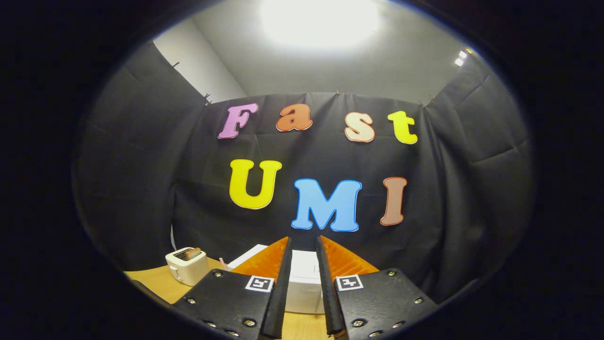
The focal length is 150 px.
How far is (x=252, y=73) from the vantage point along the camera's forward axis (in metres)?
1.785

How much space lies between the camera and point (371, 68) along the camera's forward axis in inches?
57.87

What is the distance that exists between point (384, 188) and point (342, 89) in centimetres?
204.7

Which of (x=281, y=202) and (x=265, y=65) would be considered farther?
(x=265, y=65)

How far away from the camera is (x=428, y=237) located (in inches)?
23.35

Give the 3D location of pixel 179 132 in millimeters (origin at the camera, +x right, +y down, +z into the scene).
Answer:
(-905, -353, 782)

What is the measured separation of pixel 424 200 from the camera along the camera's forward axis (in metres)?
0.661

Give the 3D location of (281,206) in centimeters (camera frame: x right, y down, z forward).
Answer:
(-12.4, 17.2, 75.1)

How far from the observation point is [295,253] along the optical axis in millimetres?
570

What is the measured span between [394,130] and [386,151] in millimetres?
197

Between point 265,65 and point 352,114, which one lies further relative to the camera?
point 265,65

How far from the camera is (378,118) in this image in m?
0.833

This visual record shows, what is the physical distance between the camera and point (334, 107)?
884 mm

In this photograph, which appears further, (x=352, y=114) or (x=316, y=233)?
(x=352, y=114)

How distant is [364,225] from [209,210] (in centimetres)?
85.7

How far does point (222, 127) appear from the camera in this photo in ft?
2.996

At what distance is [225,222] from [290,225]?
381 millimetres
